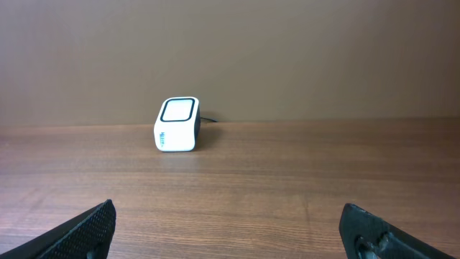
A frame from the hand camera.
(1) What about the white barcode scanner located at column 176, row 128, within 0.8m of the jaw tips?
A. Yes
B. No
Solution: A.
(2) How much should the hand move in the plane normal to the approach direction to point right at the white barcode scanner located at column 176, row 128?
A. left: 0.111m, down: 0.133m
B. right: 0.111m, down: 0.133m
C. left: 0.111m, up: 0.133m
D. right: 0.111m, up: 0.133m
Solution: A.
